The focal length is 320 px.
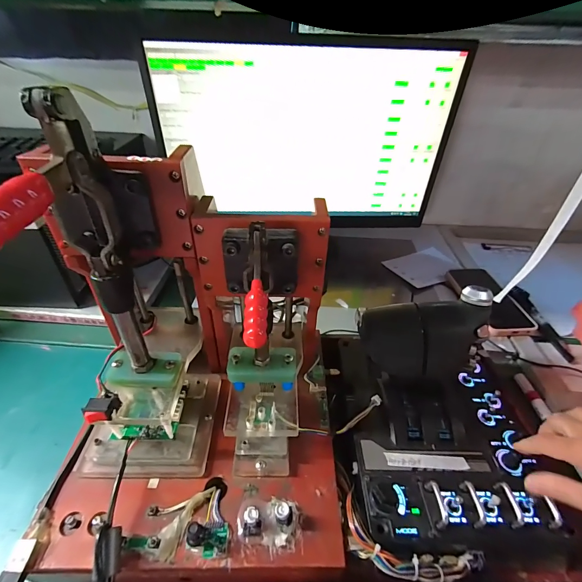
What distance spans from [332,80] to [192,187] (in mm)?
395

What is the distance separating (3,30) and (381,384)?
961 millimetres

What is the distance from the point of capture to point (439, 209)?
0.83 metres

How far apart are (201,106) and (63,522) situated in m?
0.55

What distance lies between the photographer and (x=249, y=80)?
0.50 m

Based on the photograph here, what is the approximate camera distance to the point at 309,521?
0.26 meters

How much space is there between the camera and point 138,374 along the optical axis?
280 millimetres

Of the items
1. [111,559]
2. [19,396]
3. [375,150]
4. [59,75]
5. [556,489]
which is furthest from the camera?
[59,75]

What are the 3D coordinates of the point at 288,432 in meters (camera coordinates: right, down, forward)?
(-0.002, 0.126, 0.284)

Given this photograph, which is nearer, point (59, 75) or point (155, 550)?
point (155, 550)

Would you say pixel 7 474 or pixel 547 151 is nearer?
pixel 7 474

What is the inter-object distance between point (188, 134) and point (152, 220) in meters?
0.38

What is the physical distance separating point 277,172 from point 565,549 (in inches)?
24.38

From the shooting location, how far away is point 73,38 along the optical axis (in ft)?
2.11

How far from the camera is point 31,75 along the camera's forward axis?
2.153 ft

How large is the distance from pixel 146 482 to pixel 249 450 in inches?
3.64

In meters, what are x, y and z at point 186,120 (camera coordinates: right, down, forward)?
(-0.172, -0.281, 0.524)

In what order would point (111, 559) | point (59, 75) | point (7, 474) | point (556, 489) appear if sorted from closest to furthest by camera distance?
point (111, 559)
point (556, 489)
point (7, 474)
point (59, 75)

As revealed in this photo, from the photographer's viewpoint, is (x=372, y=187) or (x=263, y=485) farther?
(x=372, y=187)

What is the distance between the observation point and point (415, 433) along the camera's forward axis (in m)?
0.33

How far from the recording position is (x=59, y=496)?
0.887 ft

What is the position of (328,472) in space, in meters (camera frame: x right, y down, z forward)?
(0.034, 0.166, 0.291)

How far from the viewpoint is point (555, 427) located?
0.28 m
